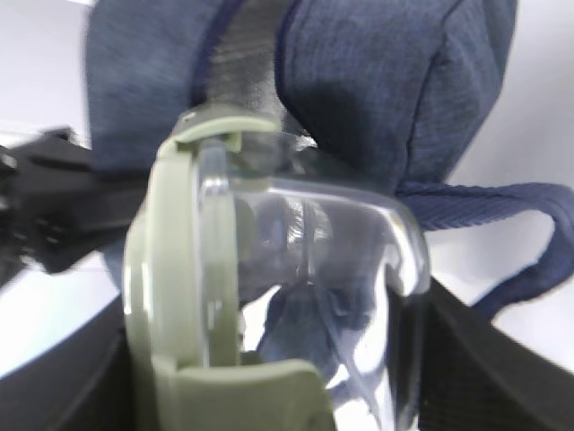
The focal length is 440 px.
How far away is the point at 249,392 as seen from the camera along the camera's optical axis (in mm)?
68

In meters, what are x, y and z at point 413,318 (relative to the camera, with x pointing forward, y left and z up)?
(0.100, -0.028, -0.027)

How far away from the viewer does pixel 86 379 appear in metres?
0.07

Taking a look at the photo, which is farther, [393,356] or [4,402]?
[393,356]

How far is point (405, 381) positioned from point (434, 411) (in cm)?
1.2

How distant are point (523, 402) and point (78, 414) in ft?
0.20

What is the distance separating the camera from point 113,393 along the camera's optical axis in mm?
75

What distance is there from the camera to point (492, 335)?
0.08 metres

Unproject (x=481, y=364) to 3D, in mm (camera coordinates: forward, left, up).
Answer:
(73, -32, -27)

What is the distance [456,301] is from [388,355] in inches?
0.74

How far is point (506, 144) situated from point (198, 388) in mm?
281

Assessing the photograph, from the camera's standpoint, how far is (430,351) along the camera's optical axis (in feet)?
0.31

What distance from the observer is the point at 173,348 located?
0.236 feet

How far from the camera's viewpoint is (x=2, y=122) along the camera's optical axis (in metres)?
0.82

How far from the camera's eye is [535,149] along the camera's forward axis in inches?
10.70

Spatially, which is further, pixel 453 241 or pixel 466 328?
pixel 453 241

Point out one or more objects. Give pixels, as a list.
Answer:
- bag (377, 81)

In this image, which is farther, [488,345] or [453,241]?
[453,241]
